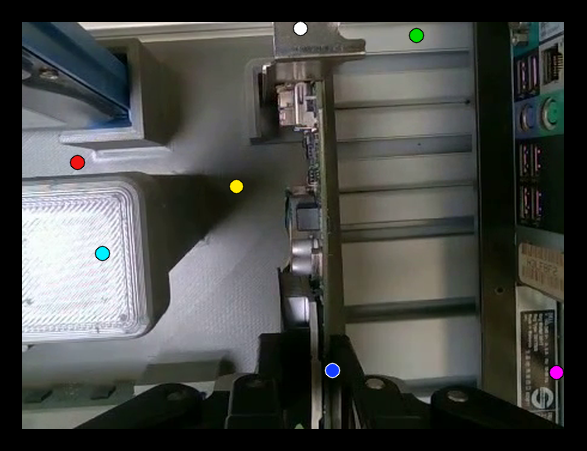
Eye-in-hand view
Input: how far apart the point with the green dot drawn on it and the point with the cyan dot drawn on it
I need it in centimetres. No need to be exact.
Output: My estimate is 19 cm.
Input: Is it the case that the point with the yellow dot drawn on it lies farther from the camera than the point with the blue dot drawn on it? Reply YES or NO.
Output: YES
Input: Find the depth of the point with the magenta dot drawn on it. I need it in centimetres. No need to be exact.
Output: Approximately 22 cm.
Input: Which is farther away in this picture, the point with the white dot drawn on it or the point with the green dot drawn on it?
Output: The point with the green dot drawn on it is the more distant one.
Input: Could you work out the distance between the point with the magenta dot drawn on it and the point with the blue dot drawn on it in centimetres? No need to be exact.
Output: Close to 13 cm.
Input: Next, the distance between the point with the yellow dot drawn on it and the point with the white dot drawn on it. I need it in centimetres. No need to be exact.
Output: I get 10 cm.
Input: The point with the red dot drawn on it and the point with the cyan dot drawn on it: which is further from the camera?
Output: The point with the red dot drawn on it, I'd say.
